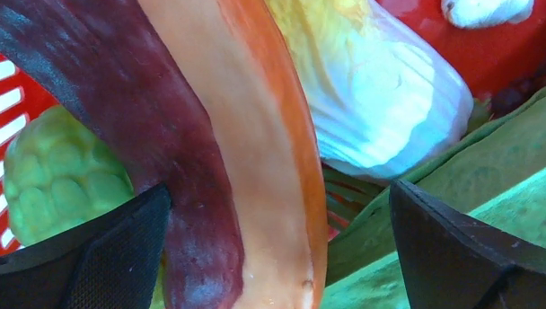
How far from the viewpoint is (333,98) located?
14.9 centimetres

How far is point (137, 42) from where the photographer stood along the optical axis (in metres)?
0.095

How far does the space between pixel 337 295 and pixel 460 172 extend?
76 millimetres

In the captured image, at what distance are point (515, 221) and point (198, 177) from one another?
4.80 inches

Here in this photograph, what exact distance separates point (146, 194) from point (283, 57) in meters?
0.063

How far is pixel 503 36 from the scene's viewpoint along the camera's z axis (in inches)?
8.99

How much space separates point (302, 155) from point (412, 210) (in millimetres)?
40

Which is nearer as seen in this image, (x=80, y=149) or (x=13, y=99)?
(x=80, y=149)

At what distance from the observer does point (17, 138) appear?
0.160 m

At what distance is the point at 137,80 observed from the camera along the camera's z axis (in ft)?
0.338

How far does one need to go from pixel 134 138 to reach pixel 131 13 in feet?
0.143

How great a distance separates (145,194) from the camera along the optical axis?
4.97 inches

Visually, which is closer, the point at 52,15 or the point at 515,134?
the point at 52,15

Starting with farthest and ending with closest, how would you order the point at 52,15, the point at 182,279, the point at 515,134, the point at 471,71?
the point at 471,71
the point at 515,134
the point at 182,279
the point at 52,15

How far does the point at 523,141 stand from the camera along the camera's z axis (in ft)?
0.529

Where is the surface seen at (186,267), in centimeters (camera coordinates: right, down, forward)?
(-3.1, 4.0, 14.1)

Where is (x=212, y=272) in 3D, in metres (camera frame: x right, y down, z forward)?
(-0.021, 0.041, 0.136)

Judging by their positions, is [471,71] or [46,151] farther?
[471,71]

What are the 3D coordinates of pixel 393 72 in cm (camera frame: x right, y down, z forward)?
(5.1, -3.4, 16.0)

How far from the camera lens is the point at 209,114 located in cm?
10.3

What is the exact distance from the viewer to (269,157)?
0.109m

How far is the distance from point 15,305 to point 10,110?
0.476 feet

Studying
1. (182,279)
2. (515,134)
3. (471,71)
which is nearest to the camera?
(182,279)
